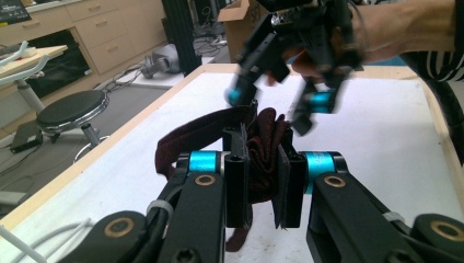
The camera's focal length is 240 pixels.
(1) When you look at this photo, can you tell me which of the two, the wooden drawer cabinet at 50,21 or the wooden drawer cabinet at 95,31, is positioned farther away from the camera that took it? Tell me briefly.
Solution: It would be the wooden drawer cabinet at 95,31.
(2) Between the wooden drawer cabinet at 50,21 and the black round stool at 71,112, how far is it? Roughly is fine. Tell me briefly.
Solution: About 1641 mm, straight-line.
